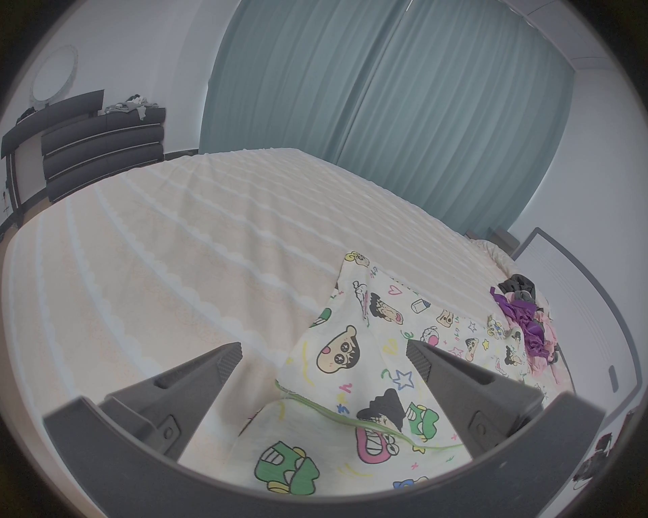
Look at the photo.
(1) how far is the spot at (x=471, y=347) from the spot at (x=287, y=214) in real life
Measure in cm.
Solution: 43.1
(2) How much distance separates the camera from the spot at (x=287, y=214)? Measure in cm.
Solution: 34.6
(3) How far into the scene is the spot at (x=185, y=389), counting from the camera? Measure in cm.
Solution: 4.4
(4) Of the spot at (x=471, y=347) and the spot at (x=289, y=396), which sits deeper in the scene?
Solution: spot at (x=471, y=347)
